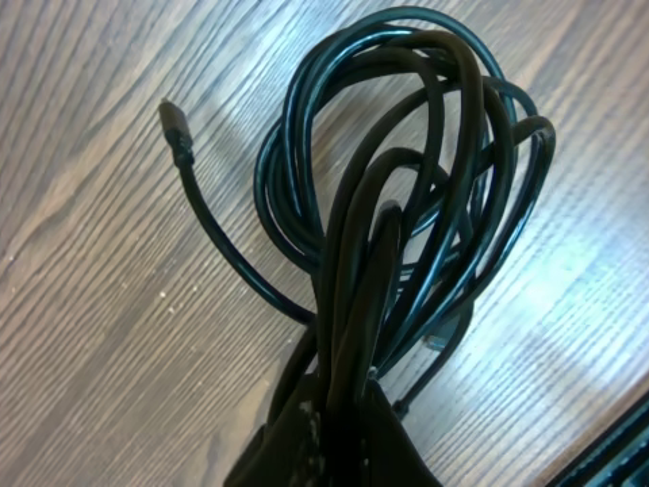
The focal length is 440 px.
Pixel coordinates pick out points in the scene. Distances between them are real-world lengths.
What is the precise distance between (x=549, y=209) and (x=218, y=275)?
19.7cm

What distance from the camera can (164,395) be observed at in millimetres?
284

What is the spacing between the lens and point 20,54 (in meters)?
0.234

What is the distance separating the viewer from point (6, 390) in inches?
11.24

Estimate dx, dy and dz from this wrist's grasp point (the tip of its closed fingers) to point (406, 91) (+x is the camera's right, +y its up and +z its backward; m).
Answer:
(0.040, 0.115, -0.138)

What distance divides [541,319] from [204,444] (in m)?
0.231

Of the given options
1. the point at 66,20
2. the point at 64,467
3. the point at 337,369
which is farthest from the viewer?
the point at 64,467

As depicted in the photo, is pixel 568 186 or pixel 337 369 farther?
pixel 568 186

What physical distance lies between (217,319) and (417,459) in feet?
0.733

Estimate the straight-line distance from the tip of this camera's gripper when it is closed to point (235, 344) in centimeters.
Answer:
19.0

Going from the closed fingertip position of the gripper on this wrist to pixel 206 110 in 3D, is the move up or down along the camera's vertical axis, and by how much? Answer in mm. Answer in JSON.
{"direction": "up", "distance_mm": 105}

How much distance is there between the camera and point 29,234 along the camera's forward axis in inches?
10.19

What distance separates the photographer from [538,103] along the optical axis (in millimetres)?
233

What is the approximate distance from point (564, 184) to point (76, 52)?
0.899 ft

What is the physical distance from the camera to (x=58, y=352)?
27.8 centimetres

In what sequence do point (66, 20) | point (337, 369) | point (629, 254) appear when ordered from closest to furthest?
point (337, 369)
point (66, 20)
point (629, 254)

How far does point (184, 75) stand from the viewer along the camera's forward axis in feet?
0.769

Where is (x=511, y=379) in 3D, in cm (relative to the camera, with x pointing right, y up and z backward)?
(12.1, -8.7, -27.6)

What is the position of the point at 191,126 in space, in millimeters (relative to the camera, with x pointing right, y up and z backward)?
(-71, 63, -241)

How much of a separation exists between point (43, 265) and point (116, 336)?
0.058 metres

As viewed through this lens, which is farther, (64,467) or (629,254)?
(64,467)

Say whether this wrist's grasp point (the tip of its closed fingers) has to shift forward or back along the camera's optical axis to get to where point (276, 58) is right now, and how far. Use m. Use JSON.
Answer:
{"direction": "forward", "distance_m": 0.136}

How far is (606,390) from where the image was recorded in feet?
0.906

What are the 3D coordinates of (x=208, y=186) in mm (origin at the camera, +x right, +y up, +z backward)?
(-64, 32, -249)

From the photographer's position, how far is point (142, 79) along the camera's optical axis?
23.6 cm

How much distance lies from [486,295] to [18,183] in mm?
275

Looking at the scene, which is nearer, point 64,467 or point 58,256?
point 58,256
